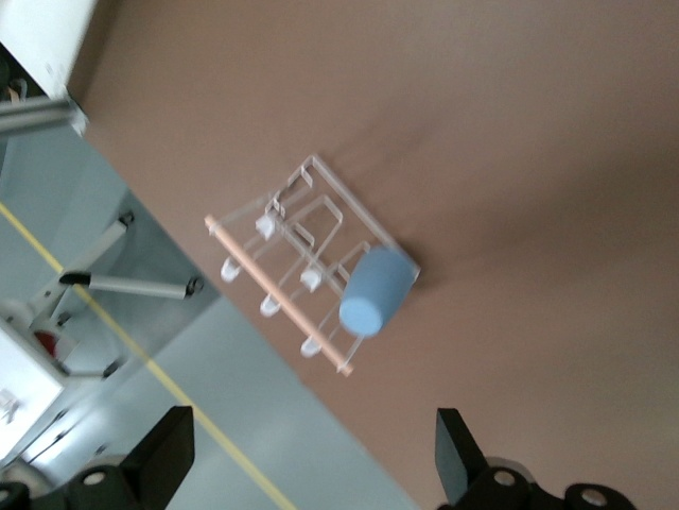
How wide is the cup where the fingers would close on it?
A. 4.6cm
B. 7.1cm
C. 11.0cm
B. 7.1cm
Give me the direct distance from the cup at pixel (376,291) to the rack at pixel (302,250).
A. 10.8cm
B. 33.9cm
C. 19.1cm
C. 19.1cm
